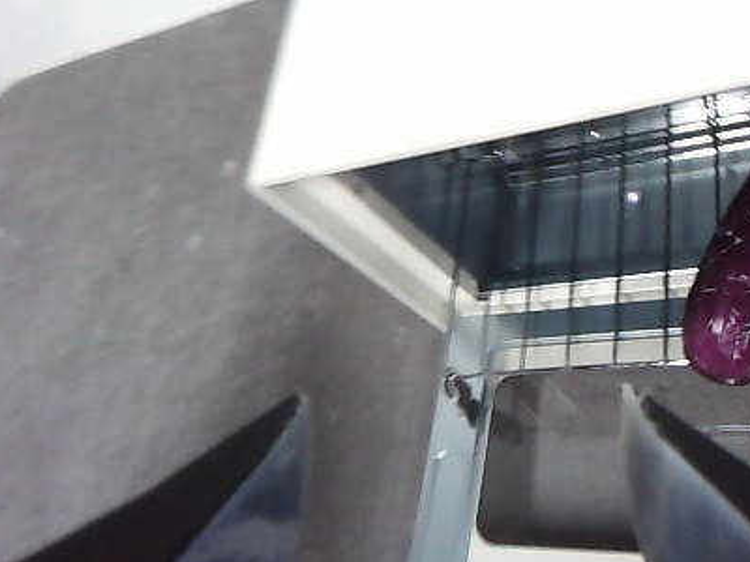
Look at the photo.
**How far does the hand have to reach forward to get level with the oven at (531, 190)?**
36.3 cm

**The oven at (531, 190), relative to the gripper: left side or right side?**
right

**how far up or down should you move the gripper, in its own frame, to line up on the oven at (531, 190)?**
7.4 cm down

